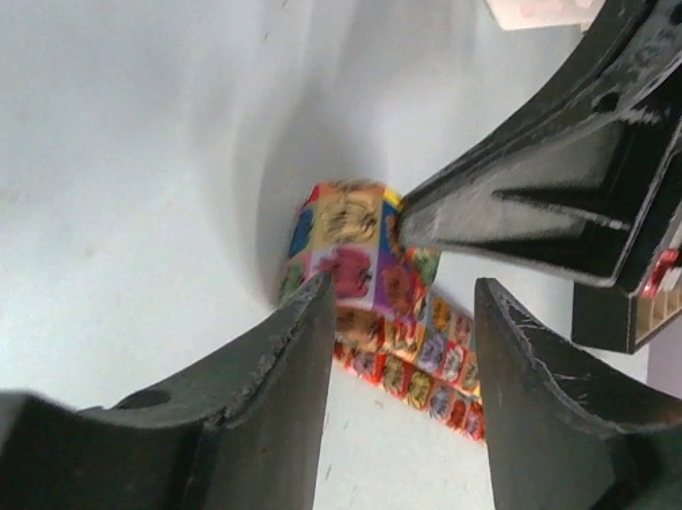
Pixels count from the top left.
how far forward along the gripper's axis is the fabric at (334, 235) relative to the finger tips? roughly 3.4 cm
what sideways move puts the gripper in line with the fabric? left 2.2 cm
